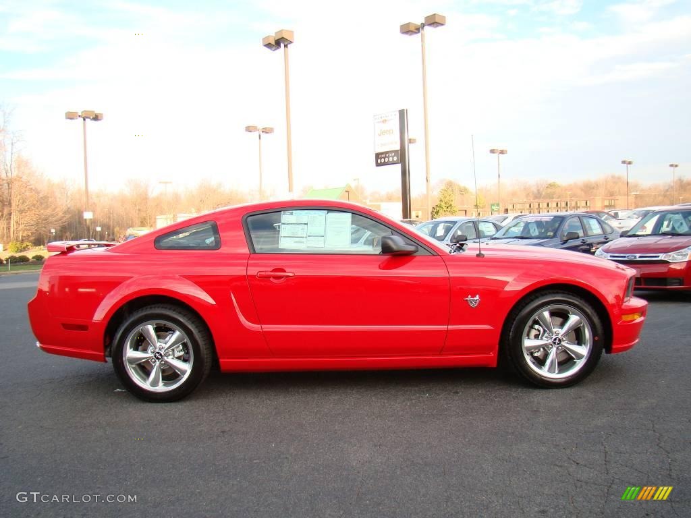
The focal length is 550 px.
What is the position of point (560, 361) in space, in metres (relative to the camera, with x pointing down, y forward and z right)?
(0.80, 4.30, 1.69)

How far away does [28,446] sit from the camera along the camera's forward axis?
3422mm

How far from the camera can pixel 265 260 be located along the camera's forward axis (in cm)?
416

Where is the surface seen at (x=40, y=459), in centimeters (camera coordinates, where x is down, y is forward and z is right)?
(118, 322, -180)

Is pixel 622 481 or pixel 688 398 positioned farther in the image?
pixel 688 398

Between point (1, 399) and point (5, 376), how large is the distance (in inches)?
30.4

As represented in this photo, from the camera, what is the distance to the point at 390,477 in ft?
9.45

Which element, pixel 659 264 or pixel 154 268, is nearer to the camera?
pixel 154 268

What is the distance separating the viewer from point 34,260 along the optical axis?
92.8ft

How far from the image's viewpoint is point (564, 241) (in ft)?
35.1

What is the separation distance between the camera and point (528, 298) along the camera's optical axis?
423 centimetres

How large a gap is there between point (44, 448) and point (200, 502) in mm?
1354

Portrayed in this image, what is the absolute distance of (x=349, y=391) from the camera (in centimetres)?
434

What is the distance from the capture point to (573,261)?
4.33 metres

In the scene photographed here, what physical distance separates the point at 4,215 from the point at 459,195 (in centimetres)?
4239

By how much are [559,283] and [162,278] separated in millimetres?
3042

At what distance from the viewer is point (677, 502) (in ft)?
8.38

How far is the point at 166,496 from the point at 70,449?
99cm

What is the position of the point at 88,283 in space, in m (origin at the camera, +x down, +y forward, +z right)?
(0.19, 4.18, -1.97)

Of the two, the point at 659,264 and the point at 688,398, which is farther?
the point at 659,264

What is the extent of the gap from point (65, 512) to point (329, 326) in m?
2.04

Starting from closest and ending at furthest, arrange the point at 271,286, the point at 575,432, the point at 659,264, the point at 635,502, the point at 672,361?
1. the point at 635,502
2. the point at 575,432
3. the point at 271,286
4. the point at 672,361
5. the point at 659,264

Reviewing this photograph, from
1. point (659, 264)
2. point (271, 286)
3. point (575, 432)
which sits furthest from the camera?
point (659, 264)
